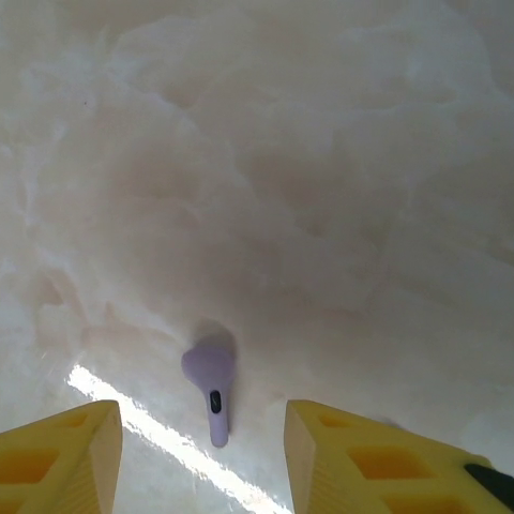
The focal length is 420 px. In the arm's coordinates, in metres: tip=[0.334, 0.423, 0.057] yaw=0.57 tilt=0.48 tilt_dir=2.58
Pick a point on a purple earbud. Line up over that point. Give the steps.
Purple earbud: pixel (210, 377)
Going straight down, the gripper lands at: (229, 370)
Gap right in the picture ≈ -0.005 m
Gap up in the picture ≈ -0.003 m
Picture right, in the arm's axes = (cos(yaw), sin(yaw)) = (cos(0.57), sin(0.57)) = (0.842, 0.540)
Picture up, in the arm's axes = (-sin(yaw), cos(yaw)) = (-0.540, 0.842)
Move = gap right × picture right + gap up × picture up = -0.005 × (0.842, 0.540) + (-0.003) × (-0.540, 0.842) = (-0.003, -0.005) m
New position = tip + move = (0.334, 0.423) + (-0.003, -0.005) = (0.331, 0.418) m
Distance to move = √((-0.003)² + (-0.005)²) = 0.006 m
Lined up already (within 0.02 m)? 0.006 < 0.02, so yes
